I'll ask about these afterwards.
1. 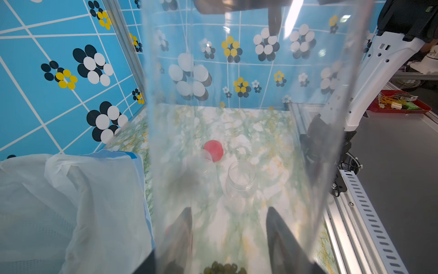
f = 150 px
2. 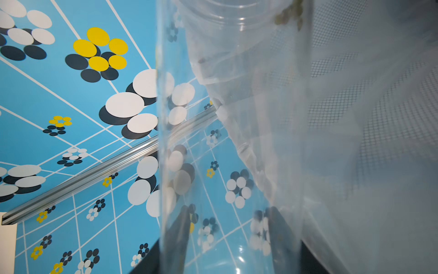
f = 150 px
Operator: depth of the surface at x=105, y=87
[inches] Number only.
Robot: 14.8
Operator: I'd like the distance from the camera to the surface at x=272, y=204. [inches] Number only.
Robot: 6.7
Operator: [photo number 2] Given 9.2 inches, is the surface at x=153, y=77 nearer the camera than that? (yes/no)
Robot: no
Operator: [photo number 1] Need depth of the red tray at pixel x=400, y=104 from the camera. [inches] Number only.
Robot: 26.1
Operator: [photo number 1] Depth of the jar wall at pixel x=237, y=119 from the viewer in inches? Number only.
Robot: 26.3
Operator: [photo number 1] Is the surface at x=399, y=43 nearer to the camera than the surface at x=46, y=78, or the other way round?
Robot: surface at x=399, y=43
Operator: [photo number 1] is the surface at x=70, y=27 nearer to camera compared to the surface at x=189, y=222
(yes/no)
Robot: no
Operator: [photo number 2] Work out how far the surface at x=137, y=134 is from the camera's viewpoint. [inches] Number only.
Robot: 21.6
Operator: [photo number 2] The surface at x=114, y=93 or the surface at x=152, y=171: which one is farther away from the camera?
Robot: surface at x=152, y=171
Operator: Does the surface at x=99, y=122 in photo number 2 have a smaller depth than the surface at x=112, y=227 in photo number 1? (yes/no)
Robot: no
